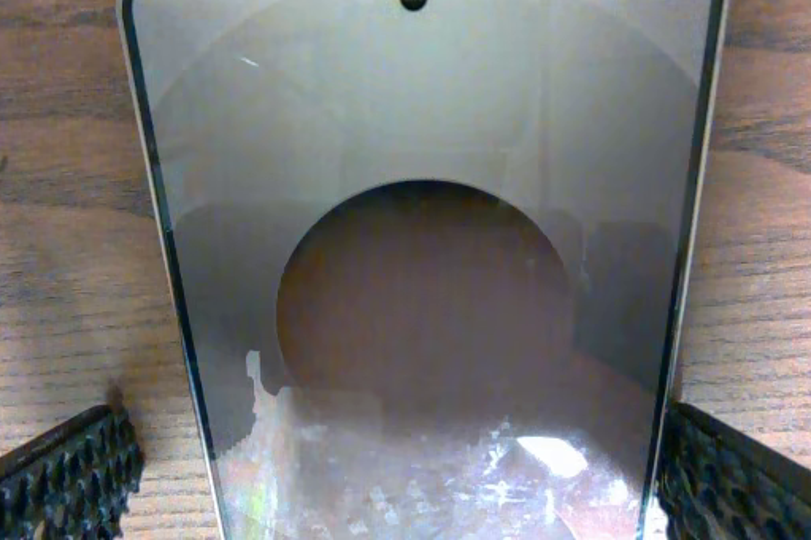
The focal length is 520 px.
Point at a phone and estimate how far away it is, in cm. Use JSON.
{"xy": [426, 129], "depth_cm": 6.8}
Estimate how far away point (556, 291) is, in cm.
7.7
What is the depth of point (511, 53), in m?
0.065
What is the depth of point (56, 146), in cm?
8.0
